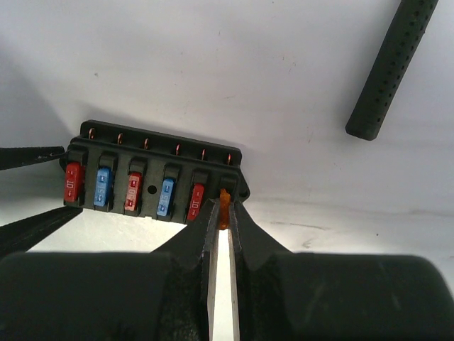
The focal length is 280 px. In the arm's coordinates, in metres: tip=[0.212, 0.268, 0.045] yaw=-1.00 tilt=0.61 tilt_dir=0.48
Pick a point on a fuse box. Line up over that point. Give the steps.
Fuse box: pixel (135, 172)
Going straight down, the gripper lands at: (218, 206)
Error right in the picture ~ -0.045 m
Error up in the picture ~ 0.016 m
Picture right, in the arm's axes = (cos(yaw), sin(yaw)) = (cos(-1.00), sin(-1.00)) = (0.540, -0.841)
Picture up, in the arm's axes = (-sin(yaw), cos(yaw)) = (0.841, 0.540)
Move = error right * picture right + error up * picture up = -0.045 * (0.540, -0.841) + 0.016 * (0.841, 0.540) = (-0.011, 0.046) m
Target = tip + move = (0.212, 0.268) + (-0.011, 0.046) = (0.201, 0.314) m
Distance to move = sqrt((-0.011)**2 + 0.046**2) = 0.047 m
Lined up before moving (within 0.02 m)? 0.047 >= 0.02, so no
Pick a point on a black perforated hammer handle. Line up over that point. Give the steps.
Black perforated hammer handle: pixel (407, 28)
Going straight down, the gripper lands at: (218, 206)
Error right in the picture ~ 0.104 m
Error up in the picture ~ 0.091 m
Picture right, in the arm's axes = (cos(yaw), sin(yaw)) = (cos(-1.00), sin(-1.00)) = (0.540, -0.841)
Picture up, in the arm's axes = (-sin(yaw), cos(yaw)) = (0.841, 0.540)
Move = error right * picture right + error up * picture up = 0.104 * (0.540, -0.841) + 0.091 * (0.841, 0.540) = (0.133, -0.038) m
Target = tip + move = (0.212, 0.268) + (0.133, -0.038) = (0.345, 0.230) m
Distance to move = sqrt(0.133**2 + (-0.038)**2) = 0.138 m
Lined up before moving (within 0.02 m)? 0.138 >= 0.02, so no
